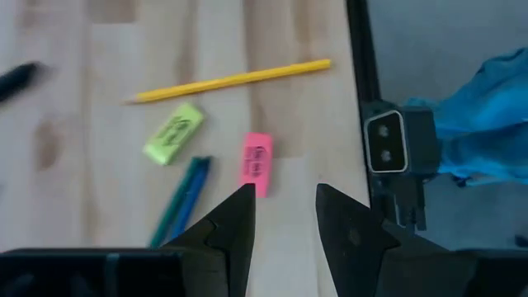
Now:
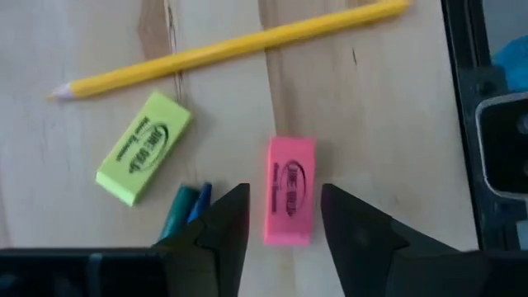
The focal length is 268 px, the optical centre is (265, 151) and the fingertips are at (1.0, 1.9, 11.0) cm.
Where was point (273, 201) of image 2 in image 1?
[246, 167]
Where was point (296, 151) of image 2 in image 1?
[262, 141]
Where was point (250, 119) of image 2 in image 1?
[236, 121]
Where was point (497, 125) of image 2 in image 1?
[373, 133]
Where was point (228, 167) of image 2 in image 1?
[221, 147]
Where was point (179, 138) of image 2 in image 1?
[195, 128]
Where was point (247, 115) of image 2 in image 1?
[235, 119]
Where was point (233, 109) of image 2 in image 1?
[227, 115]
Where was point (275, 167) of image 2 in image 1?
[249, 149]
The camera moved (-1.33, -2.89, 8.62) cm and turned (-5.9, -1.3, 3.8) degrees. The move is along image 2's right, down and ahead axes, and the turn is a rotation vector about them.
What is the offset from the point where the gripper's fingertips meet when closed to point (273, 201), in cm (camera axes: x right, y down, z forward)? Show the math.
In image 1: (246, 167)
Lens distortion: small
Corrected for the turn = (246, 167) rotated by (5.9, 1.3, -3.8) degrees = (252, 140)
Shift in y = 140 − 201 = -61 px
Pixels from centre = 140 − 151 = -11 px
Depth = (focal length × move down − pixels from centre × move ahead) / shift = (268 × (-2.89) − (-11) × 8.62) / (-61) = (-774.52 − (-94.82)) / (-61) = -679.7 / (-61) = 11.1 cm
Right of the camera = (x − centre x) × depth / focal length = (273 − 265) × 11.1 / 268 = 0.3 cm
Down from the camera = (y − centre y) × depth / focal length = (201 − 151) × 11.1 / 268 = 2.1 cm
From the fingertips = (right, down, depth) − fingertips = (0.3, 2.1, 11.1) − (1.0, 1.9, 11.0) = (-0.7, 0.2, 0.1) cm
Between the fingers? yes
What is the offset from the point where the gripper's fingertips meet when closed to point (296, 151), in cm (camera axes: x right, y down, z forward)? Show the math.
In image 1: (262, 141)
Lens distortion: small
Corrected for the turn = (262, 141) rotated by (5.9, 1.3, -3.8) degrees = (266, 113)
Shift in y = 113 − 151 = -38 px
Pixels from centre = 113 − 151 = -38 px
Depth = (focal length × move down − pixels from centre × move ahead) / shift = (268 × (-2.89) − (-38) × 8.62) / (-38) = (-774.52 − (-327.56)) / (-38) = -446.96 / (-38) = 11.8 cm
Right of the camera = (x − centre x) × depth / focal length = (296 − 265) × 11.8 / 268 = 1.4 cm
Down from the camera = (y − centre y) × depth / focal length = (151 − 151) × 11.8 / 268 = 0.0 cm
From the fingertips = (right, down, depth) − fingertips = (1.4, 0.0, 11.8) − (1.0, 1.9, 11.0) = (0.4, -1.9, 0.8) cm
Between the fingers? maybe
